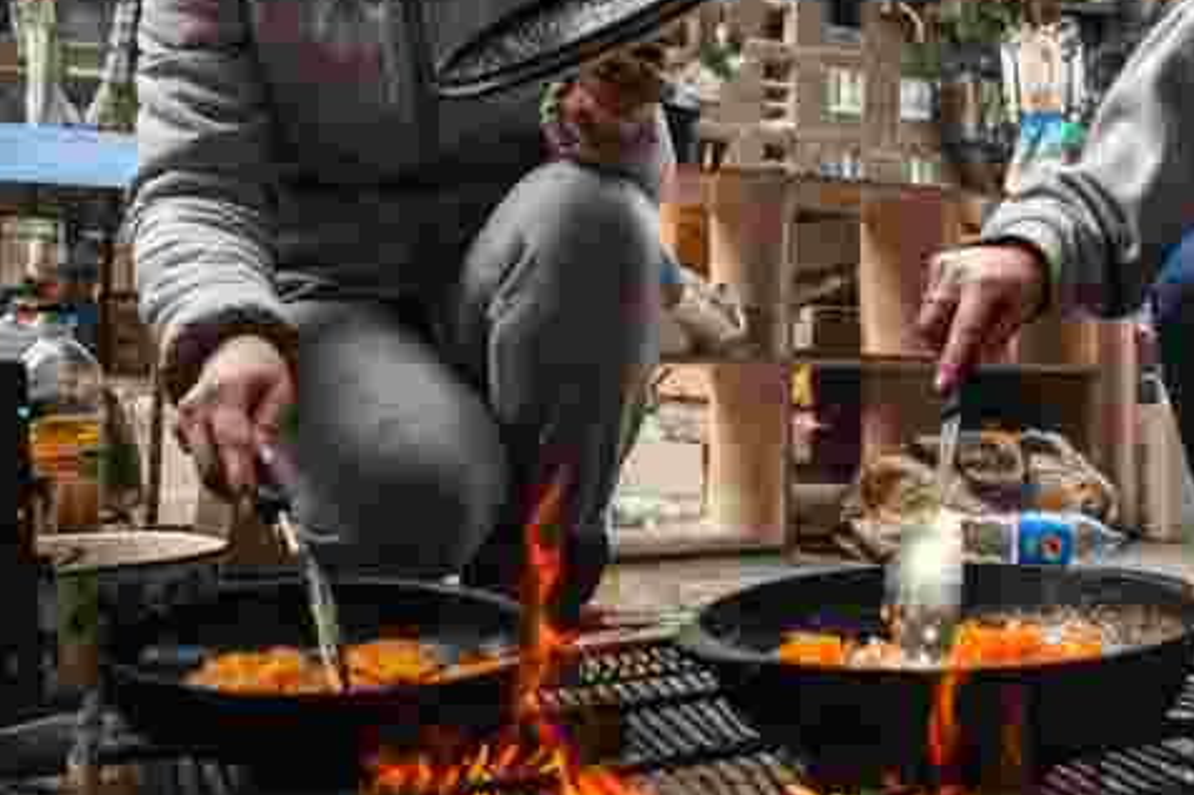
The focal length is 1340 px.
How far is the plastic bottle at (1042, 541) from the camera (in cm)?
301.2
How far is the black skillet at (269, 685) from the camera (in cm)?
116.7
